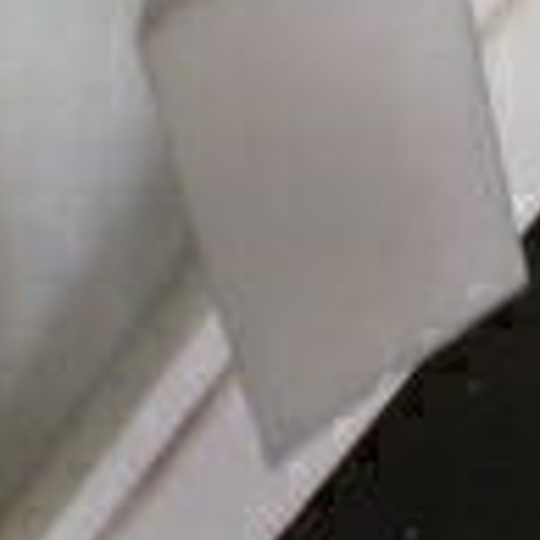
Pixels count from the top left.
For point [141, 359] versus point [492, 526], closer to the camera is point [141, 359].
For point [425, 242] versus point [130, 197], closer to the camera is point [425, 242].
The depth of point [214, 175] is 9cm.
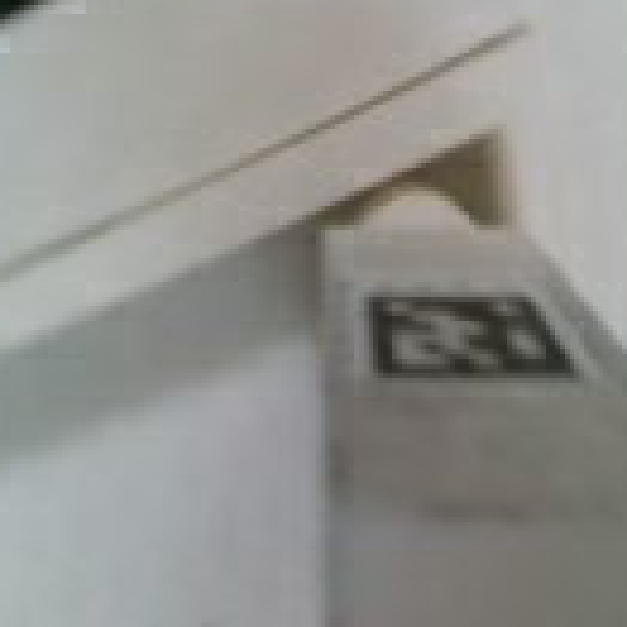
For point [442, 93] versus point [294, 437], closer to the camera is point [442, 93].
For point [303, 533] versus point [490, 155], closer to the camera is point [490, 155].
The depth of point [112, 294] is 12cm.
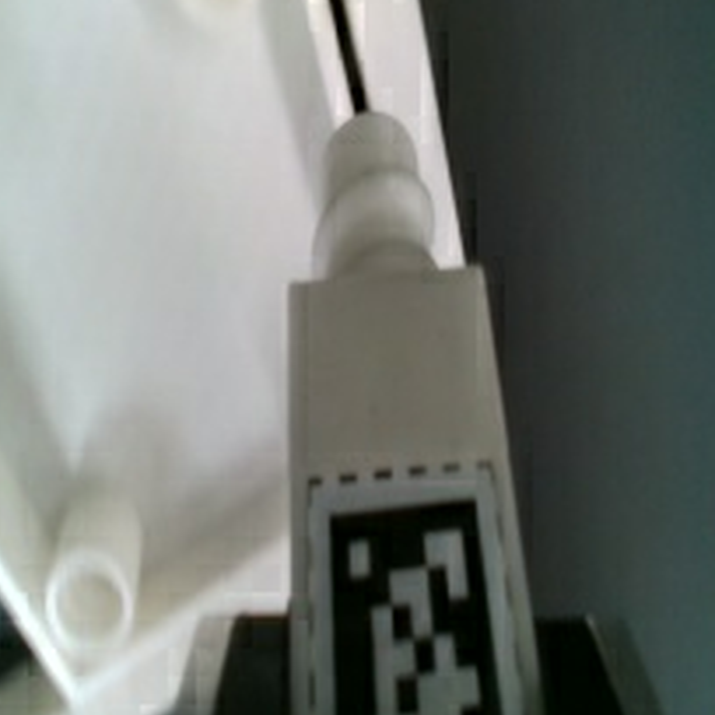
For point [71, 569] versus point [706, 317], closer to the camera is point [71, 569].
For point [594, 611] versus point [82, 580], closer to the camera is point [82, 580].
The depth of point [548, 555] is 30cm.
